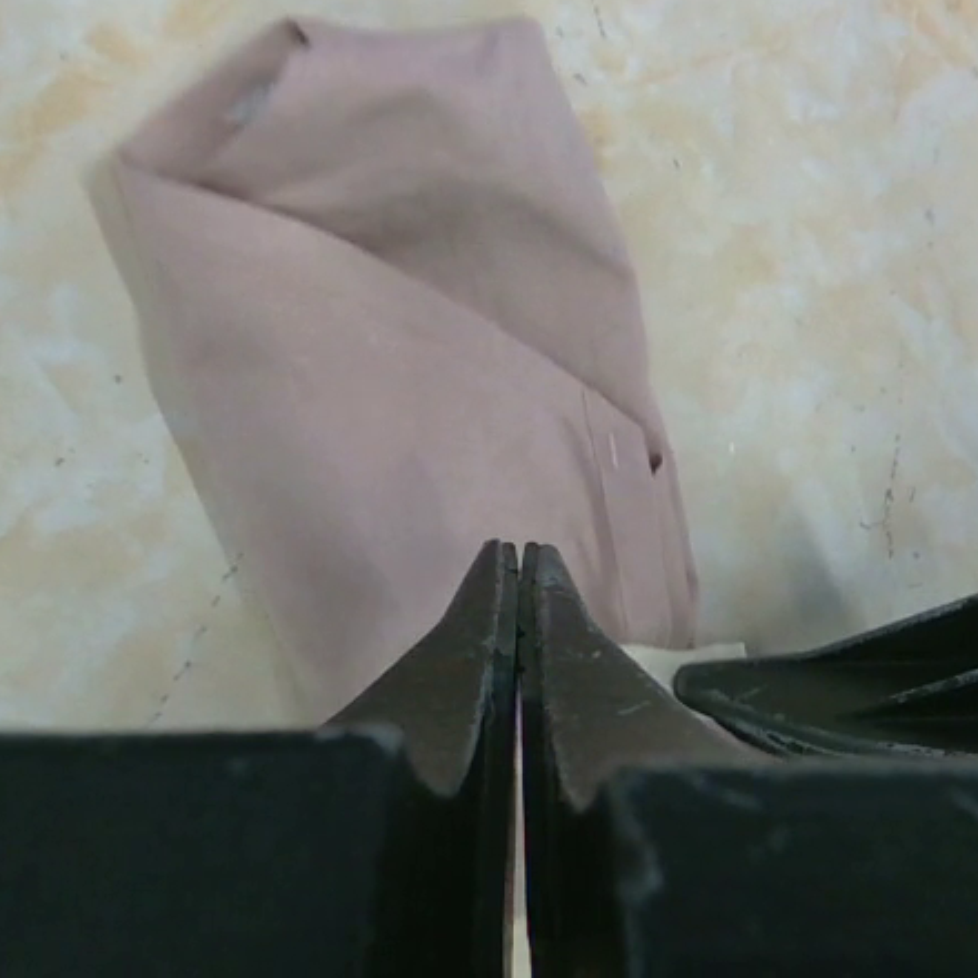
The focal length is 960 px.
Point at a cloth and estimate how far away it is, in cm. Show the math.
Pixel: (383, 287)
Opposite edges: (160, 401), (637, 302)
Apparent size = √((637 − 160)² + (401 − 302)²) = 487 px
True size ≈ 10.5 cm
Distance = focal length × true size / apparent size = 960 × 10.5 / 487 = 20.7 cm
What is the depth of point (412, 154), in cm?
19.3
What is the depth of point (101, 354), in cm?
17.9
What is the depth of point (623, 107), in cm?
22.9
